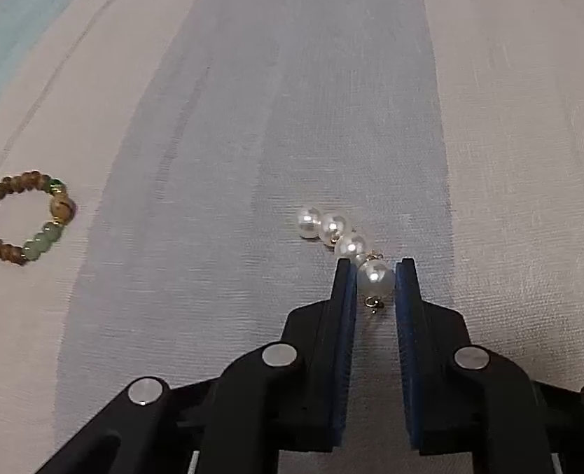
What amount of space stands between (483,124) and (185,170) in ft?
0.422

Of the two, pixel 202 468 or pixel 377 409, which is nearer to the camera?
pixel 202 468

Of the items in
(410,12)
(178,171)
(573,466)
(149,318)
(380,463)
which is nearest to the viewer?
(573,466)

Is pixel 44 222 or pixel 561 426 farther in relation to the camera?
pixel 44 222

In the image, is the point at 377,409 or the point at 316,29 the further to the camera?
the point at 316,29

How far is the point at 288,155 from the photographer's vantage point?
174mm

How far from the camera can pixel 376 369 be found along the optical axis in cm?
13.2

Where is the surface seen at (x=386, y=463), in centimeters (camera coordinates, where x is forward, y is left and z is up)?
(11.9, -2.5, -7.2)

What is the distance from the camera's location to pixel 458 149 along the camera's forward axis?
0.522 ft

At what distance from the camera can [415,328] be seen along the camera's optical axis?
8.8 centimetres

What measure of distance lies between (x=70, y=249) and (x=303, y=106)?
0.125m

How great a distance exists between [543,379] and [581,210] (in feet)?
0.218

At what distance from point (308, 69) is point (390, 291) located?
116 millimetres

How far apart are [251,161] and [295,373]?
116mm

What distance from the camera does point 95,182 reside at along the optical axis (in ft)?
0.625

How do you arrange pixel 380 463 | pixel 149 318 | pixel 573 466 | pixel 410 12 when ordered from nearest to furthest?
pixel 573 466, pixel 380 463, pixel 149 318, pixel 410 12

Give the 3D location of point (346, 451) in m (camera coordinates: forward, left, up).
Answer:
(0.123, -0.014, -0.068)

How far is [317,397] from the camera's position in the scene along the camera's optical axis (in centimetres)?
7.3

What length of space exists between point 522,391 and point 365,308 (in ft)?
0.263

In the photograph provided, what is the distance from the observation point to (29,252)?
0.178m

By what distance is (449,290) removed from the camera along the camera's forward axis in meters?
0.137

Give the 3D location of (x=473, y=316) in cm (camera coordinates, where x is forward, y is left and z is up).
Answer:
(13.1, -5.8, -2.8)

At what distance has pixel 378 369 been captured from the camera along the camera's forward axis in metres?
0.132
